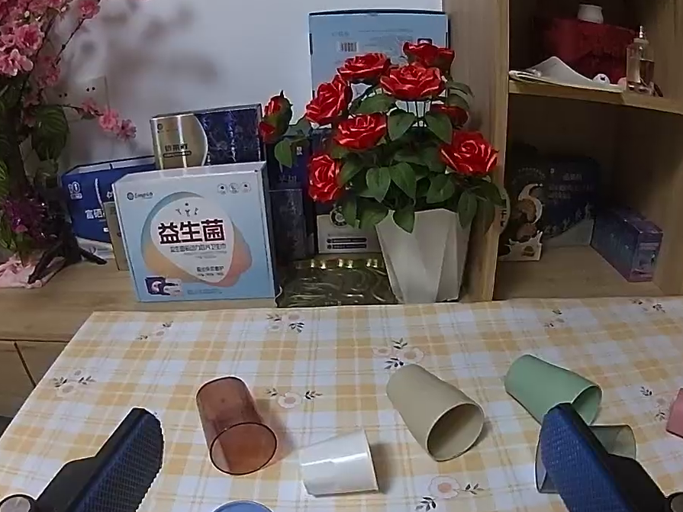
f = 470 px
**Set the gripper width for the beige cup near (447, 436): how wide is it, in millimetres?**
~64 mm

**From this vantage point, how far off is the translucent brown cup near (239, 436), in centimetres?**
~42.9 cm

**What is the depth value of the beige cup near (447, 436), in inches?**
~19.0 in

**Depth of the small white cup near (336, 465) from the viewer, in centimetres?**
~40.3 cm

